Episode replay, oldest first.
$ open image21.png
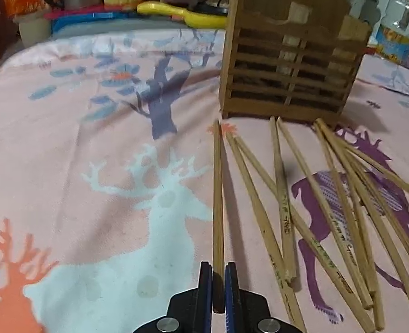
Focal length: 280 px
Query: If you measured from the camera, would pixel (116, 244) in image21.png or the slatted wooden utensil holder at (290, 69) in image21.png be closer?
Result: Pixel (116, 244) in image21.png
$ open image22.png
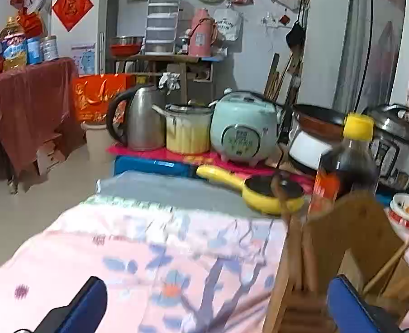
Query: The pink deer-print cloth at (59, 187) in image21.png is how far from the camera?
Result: 0.201 metres
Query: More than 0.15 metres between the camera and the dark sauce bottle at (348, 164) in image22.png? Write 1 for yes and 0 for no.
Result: 1
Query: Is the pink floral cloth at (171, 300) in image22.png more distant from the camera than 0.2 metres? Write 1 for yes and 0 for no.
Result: 1
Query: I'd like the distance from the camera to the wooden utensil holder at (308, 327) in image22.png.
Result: 0.225 metres
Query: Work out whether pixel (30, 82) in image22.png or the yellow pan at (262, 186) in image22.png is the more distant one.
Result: Pixel (30, 82) in image22.png
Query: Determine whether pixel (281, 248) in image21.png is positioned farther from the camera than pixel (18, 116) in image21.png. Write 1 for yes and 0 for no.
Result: 0
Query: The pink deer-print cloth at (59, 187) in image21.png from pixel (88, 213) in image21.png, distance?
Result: 0.040 metres
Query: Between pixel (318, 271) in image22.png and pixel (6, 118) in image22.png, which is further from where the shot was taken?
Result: Pixel (6, 118) in image22.png
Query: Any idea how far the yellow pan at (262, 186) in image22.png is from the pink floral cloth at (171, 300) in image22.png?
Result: 0.390 metres
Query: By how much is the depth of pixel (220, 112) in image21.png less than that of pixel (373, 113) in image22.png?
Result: 0.513 metres
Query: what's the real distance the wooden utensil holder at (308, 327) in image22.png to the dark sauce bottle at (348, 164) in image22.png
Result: 0.173 metres
